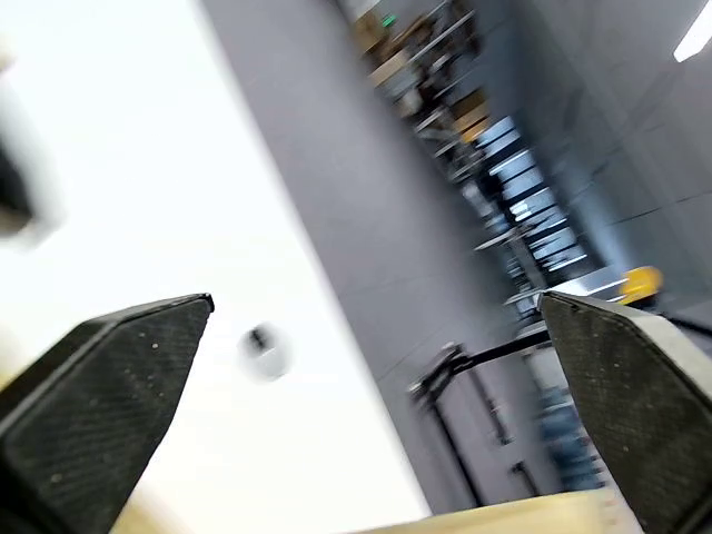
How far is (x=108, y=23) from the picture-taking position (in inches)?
13.01

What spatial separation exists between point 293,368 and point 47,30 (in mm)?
359

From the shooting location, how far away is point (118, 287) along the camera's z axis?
23.6 cm

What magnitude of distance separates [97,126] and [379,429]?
0.413m

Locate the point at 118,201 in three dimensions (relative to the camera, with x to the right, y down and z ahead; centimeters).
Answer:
(-19.2, -6.5, 26.4)

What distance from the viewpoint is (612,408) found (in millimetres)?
70

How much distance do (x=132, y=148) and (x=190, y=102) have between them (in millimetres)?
123

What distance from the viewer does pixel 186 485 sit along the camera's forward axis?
22.1 centimetres

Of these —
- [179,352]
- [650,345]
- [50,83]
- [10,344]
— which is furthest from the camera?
[50,83]

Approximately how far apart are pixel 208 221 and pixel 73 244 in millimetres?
121

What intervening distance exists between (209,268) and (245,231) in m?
0.073

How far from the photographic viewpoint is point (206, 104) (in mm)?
403

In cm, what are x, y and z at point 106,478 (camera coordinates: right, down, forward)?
(-4.8, 3.6, 6.2)

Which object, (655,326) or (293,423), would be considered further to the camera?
(293,423)

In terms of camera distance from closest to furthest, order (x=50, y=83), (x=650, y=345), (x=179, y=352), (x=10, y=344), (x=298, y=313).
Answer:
(x=650, y=345) → (x=179, y=352) → (x=10, y=344) → (x=50, y=83) → (x=298, y=313)

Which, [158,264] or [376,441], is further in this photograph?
[376,441]

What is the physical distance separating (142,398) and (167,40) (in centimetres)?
48.4

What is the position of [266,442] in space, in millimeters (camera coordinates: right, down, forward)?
(-82, 131, 283)

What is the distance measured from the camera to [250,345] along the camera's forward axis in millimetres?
312

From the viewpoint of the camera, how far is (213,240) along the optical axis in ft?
1.071

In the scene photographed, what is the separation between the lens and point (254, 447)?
272mm

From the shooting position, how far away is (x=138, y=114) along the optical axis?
316 millimetres
